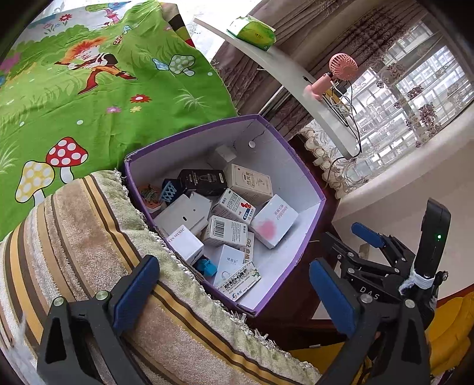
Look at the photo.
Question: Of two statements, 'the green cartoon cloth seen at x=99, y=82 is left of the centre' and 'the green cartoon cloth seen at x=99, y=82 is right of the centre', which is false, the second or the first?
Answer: the second

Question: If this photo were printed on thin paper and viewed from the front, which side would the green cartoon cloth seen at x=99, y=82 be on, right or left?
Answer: left

